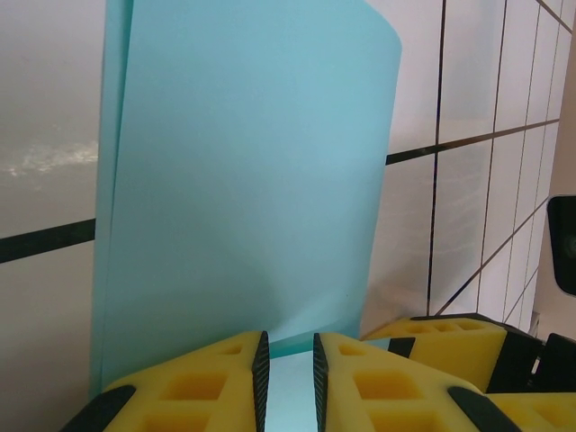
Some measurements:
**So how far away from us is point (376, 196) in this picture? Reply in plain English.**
Point (376, 196) has a depth from the camera of 5.5 in.

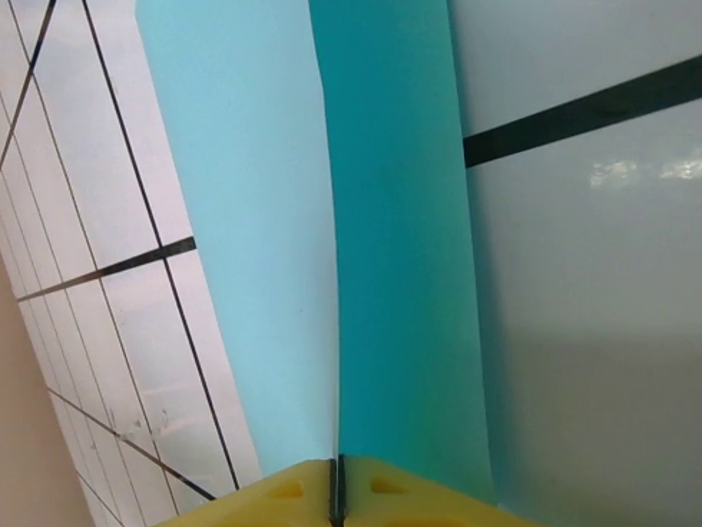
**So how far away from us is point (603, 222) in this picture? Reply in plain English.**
Point (603, 222) has a depth from the camera of 2.6 in.

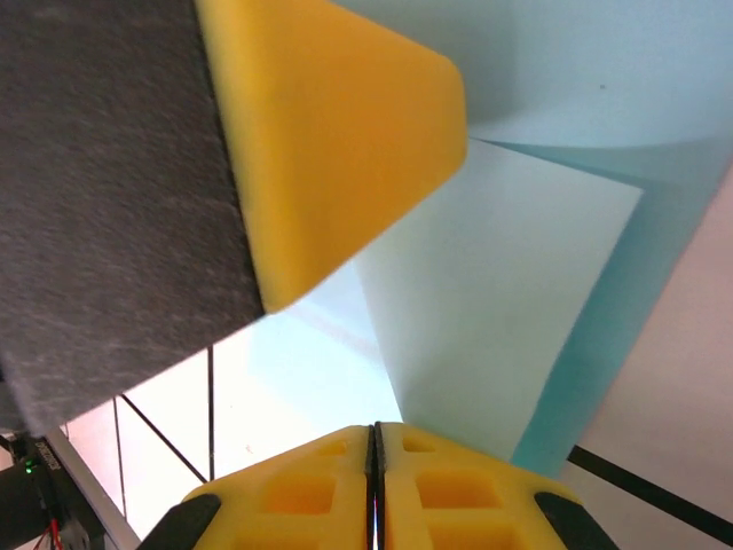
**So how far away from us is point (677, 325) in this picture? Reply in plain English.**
Point (677, 325) has a depth from the camera of 2.7 in.

